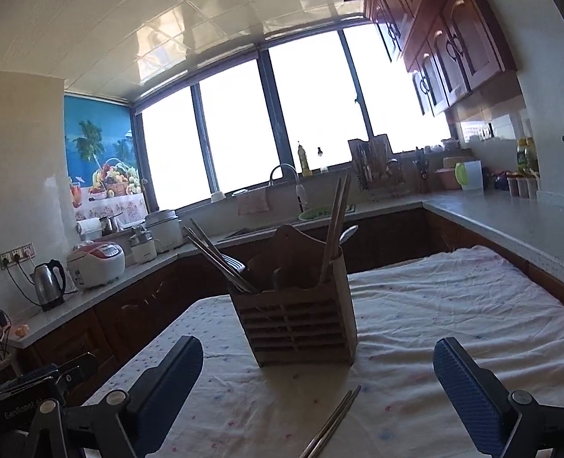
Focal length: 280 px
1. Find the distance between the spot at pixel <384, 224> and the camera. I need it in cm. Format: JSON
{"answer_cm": 132.8}
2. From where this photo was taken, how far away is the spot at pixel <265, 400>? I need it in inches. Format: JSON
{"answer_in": 11.6}
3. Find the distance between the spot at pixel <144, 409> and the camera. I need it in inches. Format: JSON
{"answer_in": 2.5}
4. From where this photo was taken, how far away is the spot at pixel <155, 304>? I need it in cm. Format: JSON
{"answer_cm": 137.3}
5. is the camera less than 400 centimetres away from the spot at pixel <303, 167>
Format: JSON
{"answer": true}
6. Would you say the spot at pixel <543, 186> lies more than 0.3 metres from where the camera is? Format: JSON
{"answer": true}
